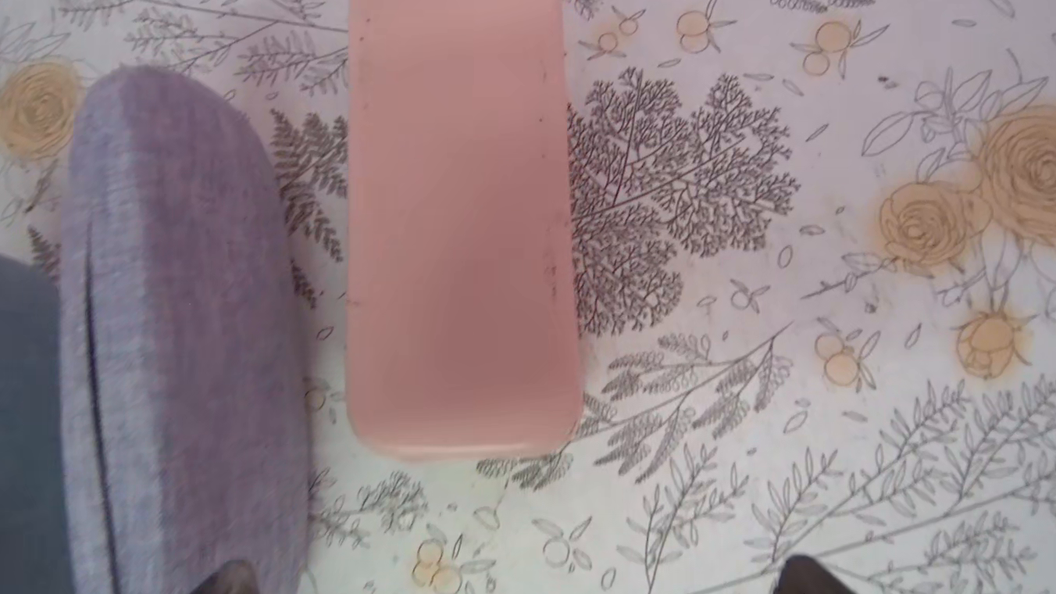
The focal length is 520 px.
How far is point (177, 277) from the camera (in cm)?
12.7
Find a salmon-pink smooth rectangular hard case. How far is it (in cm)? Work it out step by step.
Position in the image: (463, 350)
Endpoints: (350, 184), (568, 173)
Size in pixels = √((568 − 350)² + (184 − 173)²) = 218 px
Physical size ≈ 6.6 cm
Distance from the camera = focal length × physical size / size in pixels = 520 × 6.6 / 218 = 15.7 cm
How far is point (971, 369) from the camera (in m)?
0.182
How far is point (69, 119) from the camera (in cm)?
19.9
